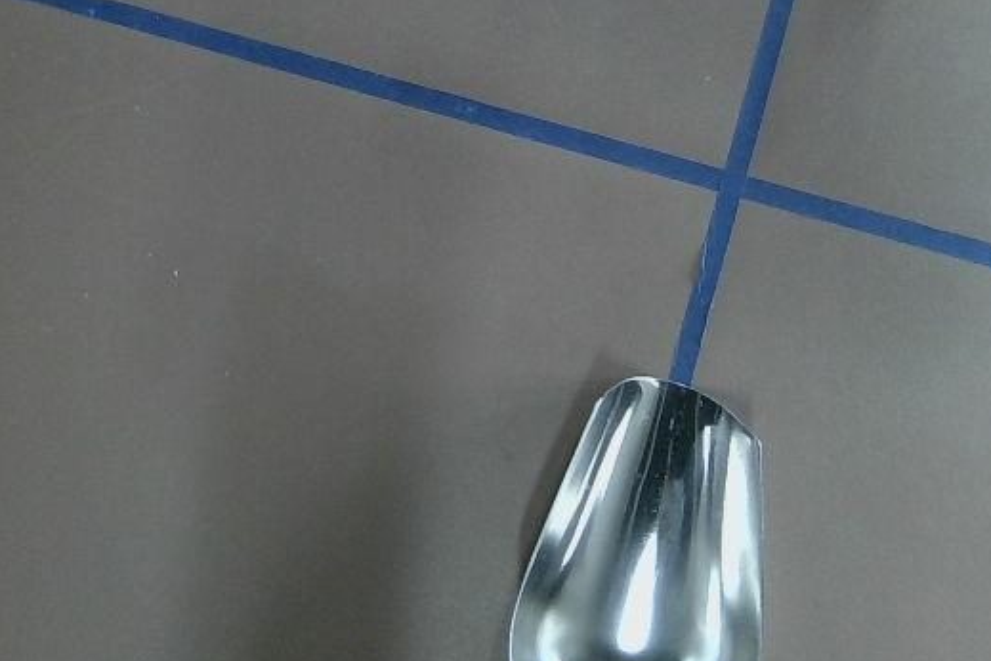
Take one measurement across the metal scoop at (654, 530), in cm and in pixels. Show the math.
True size ≈ 9.1 cm
Opposite edges: (541, 530), (762, 530)
Size in pixels = 762 - 541 = 221 px
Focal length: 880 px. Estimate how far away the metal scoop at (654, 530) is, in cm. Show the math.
Distance from the camera = focal length * true size / size in pixels = 880 * 9.1 / 221 = 36.2 cm
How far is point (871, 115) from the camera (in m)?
0.39
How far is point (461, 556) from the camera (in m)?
0.37
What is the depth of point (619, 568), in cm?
35.0
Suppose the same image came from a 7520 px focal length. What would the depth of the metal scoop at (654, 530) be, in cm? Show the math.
Distance from the camera = focal length * true size / size in pixels = 7520 * 9.1 / 221 = 309.6 cm
